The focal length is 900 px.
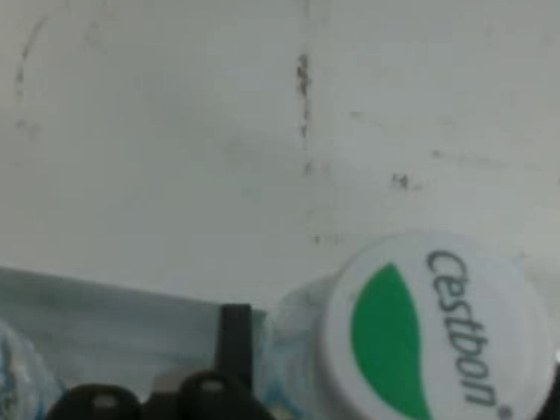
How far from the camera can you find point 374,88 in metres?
0.38

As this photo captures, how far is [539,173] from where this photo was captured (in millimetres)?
366

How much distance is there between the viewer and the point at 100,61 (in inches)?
14.72

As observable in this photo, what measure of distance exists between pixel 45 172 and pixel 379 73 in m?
0.14

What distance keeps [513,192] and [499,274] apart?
0.22 m

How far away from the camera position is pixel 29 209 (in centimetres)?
34.8

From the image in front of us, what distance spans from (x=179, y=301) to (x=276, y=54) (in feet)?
0.50

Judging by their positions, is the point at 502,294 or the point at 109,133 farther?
the point at 109,133

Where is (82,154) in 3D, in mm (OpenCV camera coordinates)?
(-79, -23, 358)

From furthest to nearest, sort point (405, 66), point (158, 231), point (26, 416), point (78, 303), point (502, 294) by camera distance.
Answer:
1. point (405, 66)
2. point (158, 231)
3. point (78, 303)
4. point (26, 416)
5. point (502, 294)

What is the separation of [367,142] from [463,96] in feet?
0.15

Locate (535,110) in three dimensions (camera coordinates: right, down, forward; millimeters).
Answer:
(104, -41, 377)

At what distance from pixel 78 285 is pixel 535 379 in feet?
0.51

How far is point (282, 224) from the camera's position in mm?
352

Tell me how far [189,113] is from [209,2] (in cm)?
5.5

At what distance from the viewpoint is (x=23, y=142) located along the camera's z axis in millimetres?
358

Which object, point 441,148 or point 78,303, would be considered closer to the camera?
point 78,303

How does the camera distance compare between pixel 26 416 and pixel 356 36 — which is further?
pixel 356 36

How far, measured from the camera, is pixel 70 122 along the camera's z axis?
14.28 inches

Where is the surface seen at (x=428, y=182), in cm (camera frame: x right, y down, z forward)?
(5.8, -1.1, 36.2)

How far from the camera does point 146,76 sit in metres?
0.37

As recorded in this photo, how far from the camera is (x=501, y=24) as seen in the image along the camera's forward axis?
391 mm

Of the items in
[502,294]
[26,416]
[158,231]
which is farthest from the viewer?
[158,231]
